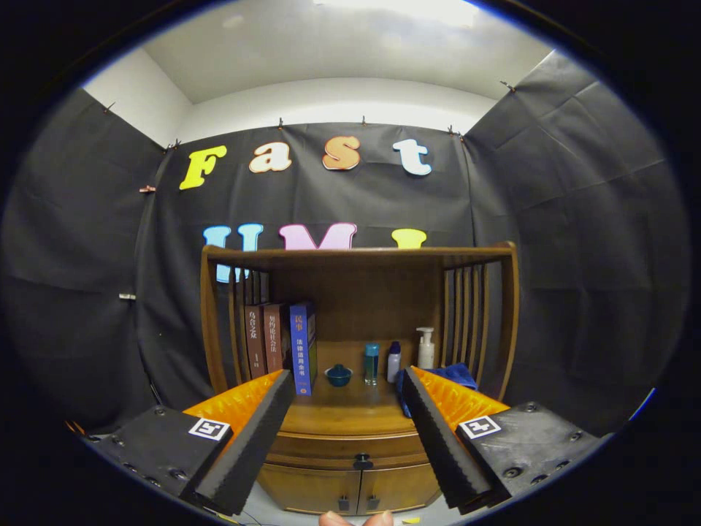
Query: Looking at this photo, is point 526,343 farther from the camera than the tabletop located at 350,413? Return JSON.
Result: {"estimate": true}
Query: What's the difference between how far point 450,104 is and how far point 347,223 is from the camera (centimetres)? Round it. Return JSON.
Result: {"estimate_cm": 28}
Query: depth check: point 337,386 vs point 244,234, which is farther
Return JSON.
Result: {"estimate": "point 244,234"}
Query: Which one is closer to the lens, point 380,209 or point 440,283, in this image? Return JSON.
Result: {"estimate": "point 440,283"}
